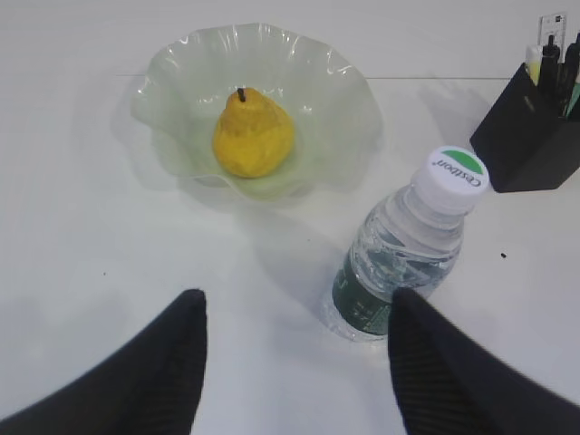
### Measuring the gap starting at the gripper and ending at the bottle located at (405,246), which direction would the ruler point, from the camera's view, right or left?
right

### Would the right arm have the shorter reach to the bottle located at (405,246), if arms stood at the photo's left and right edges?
yes

